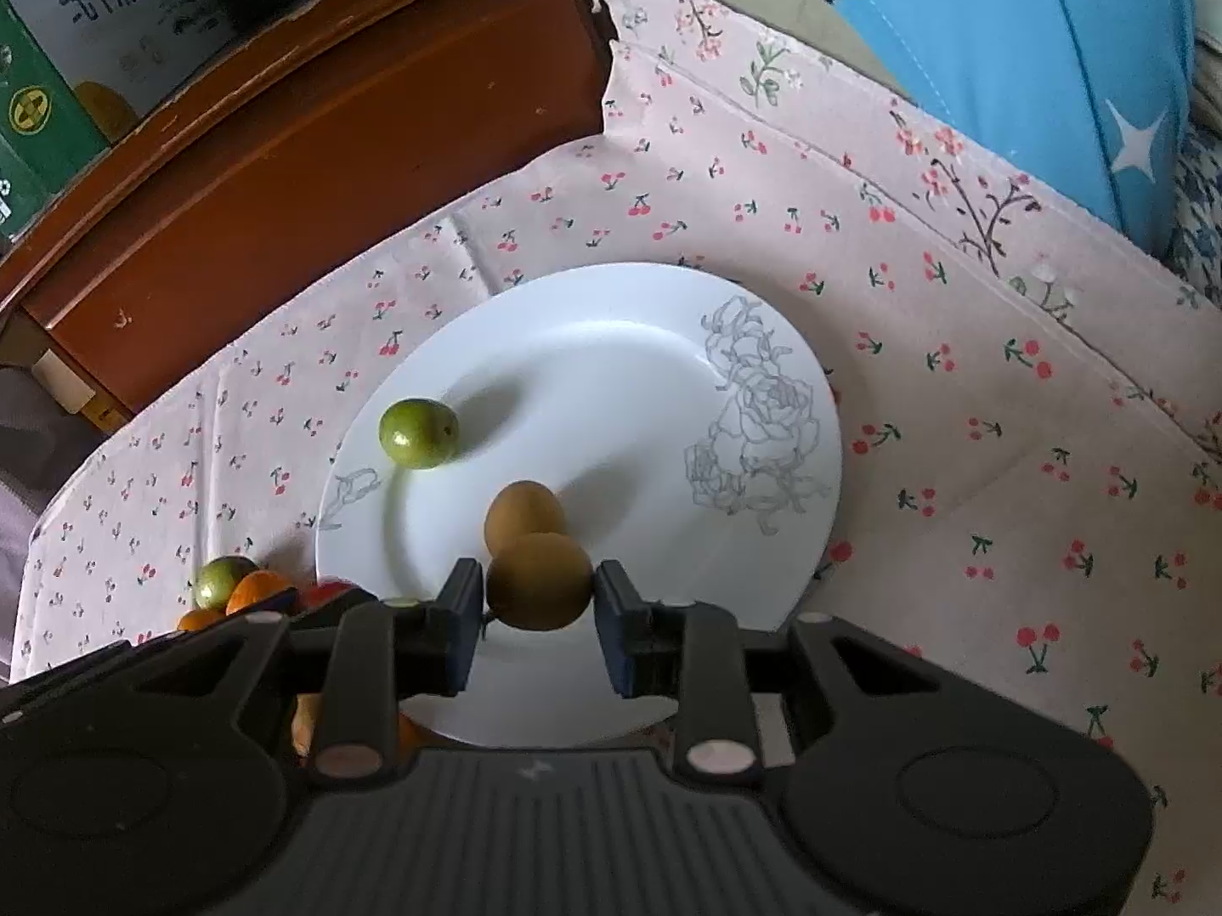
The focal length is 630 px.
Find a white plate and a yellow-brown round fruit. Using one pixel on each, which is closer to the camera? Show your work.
White plate: at (676, 416), depth ≈ 23.0 cm
Yellow-brown round fruit: at (540, 581), depth ≈ 13.4 cm
Comparison: 13.4 < 23.0
Closer to the camera: yellow-brown round fruit
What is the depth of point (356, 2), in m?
0.273
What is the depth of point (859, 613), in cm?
16.2
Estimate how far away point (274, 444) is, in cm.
32.5
